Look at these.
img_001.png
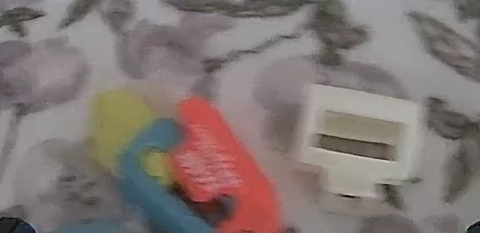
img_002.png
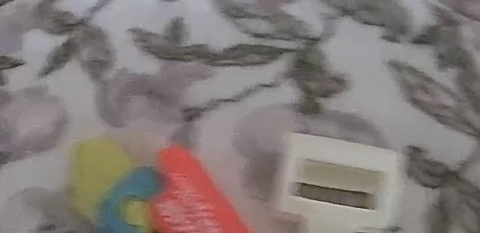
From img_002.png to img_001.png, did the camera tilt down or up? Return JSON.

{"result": "down"}

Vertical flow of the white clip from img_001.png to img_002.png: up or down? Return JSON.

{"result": "down"}

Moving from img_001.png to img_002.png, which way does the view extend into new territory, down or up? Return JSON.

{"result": "up"}

